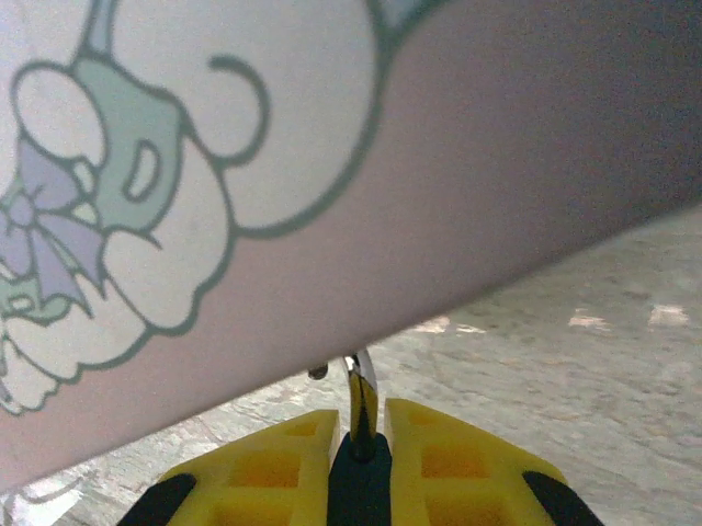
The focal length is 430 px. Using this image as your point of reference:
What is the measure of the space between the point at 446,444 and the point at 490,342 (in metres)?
0.044

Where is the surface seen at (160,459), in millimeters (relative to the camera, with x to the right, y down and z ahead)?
(-90, 92, 199)

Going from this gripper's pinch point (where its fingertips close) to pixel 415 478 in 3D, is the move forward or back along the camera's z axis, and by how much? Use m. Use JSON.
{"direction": "back", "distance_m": 0.032}

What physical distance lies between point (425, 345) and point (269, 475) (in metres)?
0.060

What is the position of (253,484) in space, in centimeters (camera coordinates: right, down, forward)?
(-1.6, 3.7, 7.0)

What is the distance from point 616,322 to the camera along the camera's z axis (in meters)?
0.096

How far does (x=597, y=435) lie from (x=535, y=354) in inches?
1.06

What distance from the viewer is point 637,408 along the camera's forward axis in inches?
4.00

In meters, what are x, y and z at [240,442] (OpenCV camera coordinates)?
(-0.019, 0.031, 0.074)

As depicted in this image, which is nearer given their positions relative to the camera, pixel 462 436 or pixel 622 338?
pixel 462 436

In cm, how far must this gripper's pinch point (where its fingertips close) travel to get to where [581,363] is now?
5.6

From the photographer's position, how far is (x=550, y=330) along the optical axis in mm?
103

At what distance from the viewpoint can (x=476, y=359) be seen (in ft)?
0.374

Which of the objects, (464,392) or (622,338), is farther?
(464,392)

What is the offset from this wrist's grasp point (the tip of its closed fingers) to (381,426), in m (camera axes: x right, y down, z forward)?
(0.008, 0.015, 0.040)

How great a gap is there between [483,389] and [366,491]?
5.9 cm

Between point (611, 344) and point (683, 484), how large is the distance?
0.137 feet

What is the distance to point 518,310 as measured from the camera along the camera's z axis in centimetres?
10.4

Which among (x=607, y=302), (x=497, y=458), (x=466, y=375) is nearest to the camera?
(x=497, y=458)

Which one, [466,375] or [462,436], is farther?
[466,375]

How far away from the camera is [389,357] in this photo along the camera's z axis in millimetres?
125

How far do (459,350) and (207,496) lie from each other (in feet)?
0.246

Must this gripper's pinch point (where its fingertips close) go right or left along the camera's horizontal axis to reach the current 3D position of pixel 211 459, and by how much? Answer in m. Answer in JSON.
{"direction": "left", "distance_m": 0.024}

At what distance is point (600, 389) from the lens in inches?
4.07

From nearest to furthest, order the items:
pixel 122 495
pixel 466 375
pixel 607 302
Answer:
pixel 607 302
pixel 466 375
pixel 122 495

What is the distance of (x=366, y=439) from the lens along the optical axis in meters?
0.075

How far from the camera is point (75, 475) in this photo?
0.796 ft
